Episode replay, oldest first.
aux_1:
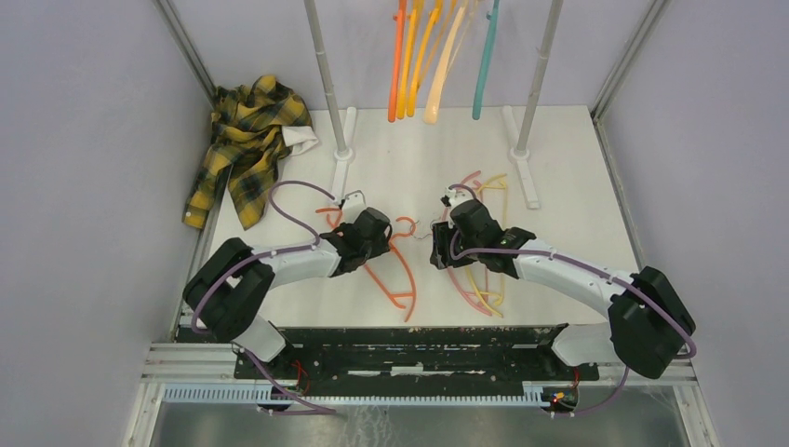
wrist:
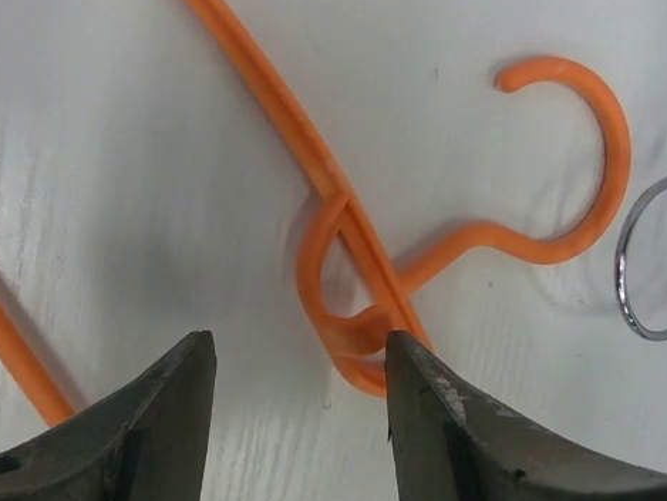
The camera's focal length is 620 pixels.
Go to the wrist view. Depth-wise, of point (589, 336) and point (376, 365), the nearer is point (376, 365).
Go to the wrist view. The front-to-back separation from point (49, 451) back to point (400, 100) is 9.2 cm.
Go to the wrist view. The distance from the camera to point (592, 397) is 20.2 cm.
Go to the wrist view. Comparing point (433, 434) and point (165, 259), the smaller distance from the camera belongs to point (433, 434).
